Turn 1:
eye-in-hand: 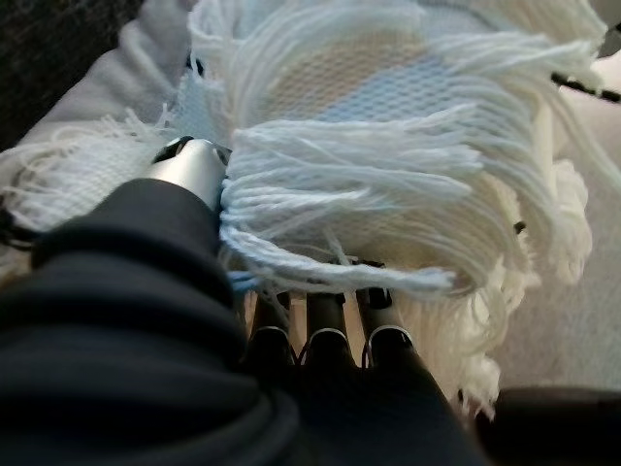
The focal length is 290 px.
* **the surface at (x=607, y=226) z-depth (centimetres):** 31.7
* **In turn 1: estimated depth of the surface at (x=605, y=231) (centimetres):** 31.5
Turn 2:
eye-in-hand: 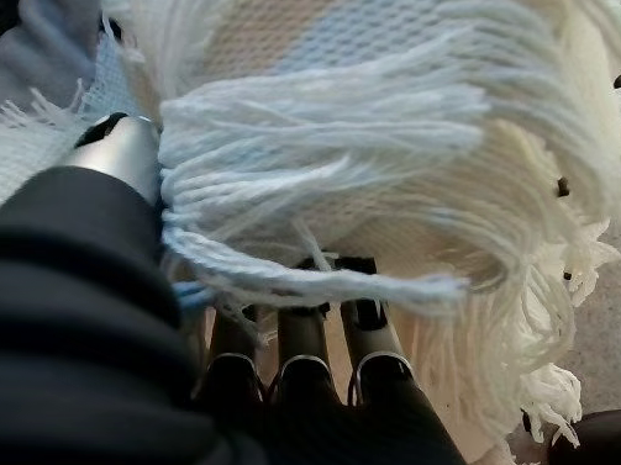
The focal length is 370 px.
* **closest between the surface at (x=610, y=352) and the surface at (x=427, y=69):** surface at (x=427, y=69)
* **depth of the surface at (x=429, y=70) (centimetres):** 8.4
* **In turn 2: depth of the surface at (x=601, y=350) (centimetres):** 32.4
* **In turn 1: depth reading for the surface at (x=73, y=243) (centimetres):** 4.4
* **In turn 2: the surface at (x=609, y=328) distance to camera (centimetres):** 33.0
